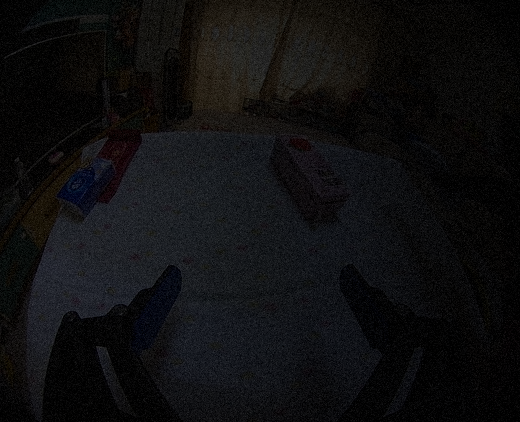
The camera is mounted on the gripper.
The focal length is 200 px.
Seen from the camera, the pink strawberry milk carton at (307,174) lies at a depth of 0.216 metres.
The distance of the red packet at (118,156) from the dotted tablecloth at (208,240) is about 0.192 metres.
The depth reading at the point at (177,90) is 1.806 metres.
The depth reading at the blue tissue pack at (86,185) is 0.163 metres.
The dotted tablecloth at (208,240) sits 0.179 metres from the camera.
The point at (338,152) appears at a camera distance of 0.325 metres.
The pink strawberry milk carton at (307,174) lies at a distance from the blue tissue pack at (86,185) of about 0.254 metres.
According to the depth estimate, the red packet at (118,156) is 0.225 metres from the camera.
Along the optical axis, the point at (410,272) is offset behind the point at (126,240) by 0.027 metres.
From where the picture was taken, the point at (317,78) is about 2.106 metres away.
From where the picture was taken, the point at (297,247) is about 0.192 metres away.
